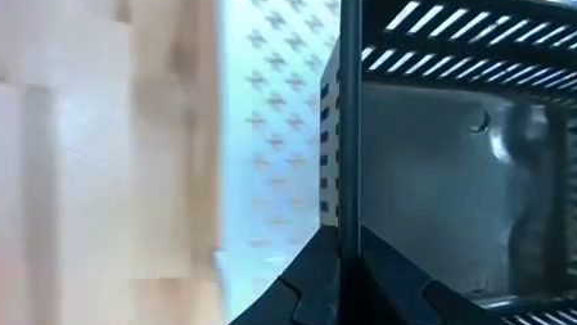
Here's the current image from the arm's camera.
So how far is the spot at (465,162) from the spot at (515,153)?
Options: 8 cm | 5 cm | 3 cm
3 cm
So how far is the spot at (45,170) from the spot at (418,171)?
Options: 23 cm | 11 cm
23 cm
So how far is the spot at (429,99) from the spot at (458,30)?
Options: 9 cm | 5 cm
5 cm
Check: the spot at (418,171) nearer than 30 cm to camera?
Options: No | Yes
Yes
